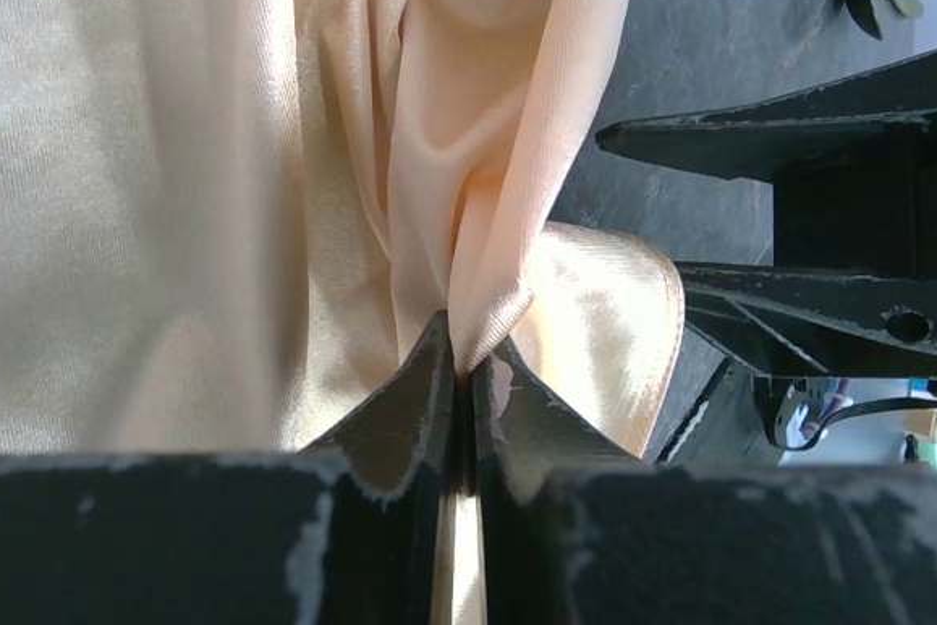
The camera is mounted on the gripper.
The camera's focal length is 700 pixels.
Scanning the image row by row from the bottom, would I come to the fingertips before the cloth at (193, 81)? yes
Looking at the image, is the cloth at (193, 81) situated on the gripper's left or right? left
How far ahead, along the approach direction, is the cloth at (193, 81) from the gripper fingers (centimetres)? roughly 2.8 centimeters
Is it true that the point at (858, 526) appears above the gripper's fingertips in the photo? no
